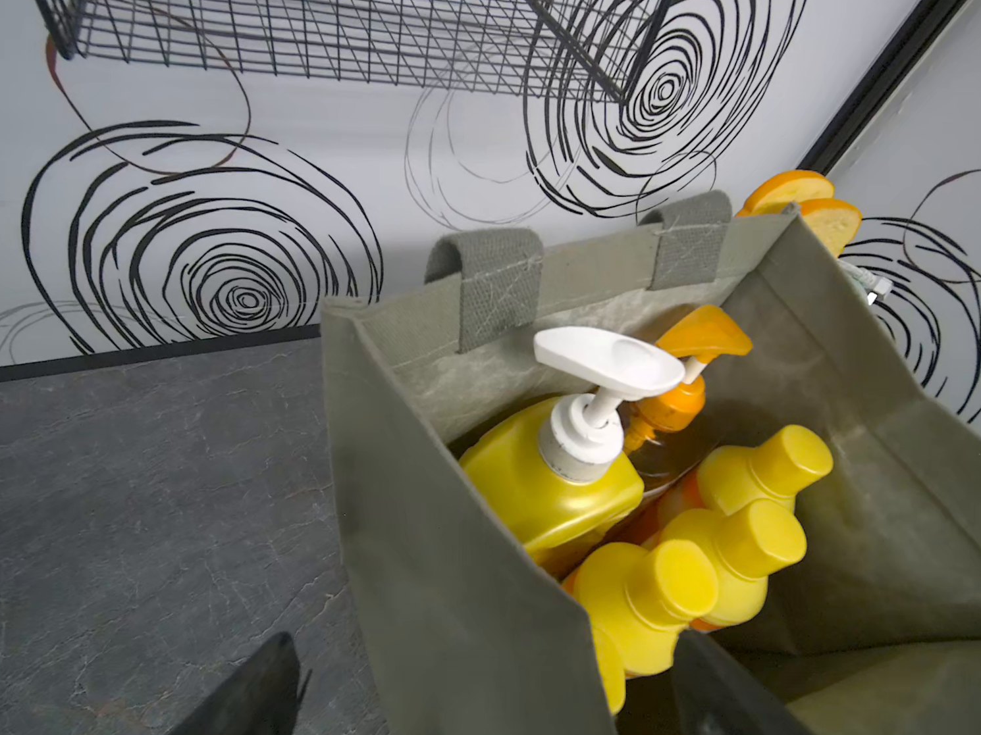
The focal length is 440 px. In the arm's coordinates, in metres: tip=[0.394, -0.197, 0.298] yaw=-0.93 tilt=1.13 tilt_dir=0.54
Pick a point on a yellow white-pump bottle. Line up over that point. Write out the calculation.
Yellow white-pump bottle: at (548, 467)
Where the gripper would land: (402, 722)
Error right in the picture ≈ 0.045 m
Error up in the picture ≈ 0.084 m
Picture right, in the arm's axes = (cos(yaw), sin(yaw)) = (cos(-0.93), sin(-0.93)) = (0.598, -0.802)
Picture up, in the arm's axes = (-sin(yaw), cos(yaw)) = (0.802, 0.598)
Move = error right × picture right + error up × picture up = 0.045 × (0.598, -0.802) + 0.084 × (0.802, 0.598) = (0.094, 0.014) m
Goal = tip + move = (0.394, -0.197) + (0.094, 0.014) = (0.488, -0.183) m
Length of the move = √(0.094² + 0.014²) = 0.095 m
Already lined up (within 0.02 m)? 0.095 ≥ 0.02, so no
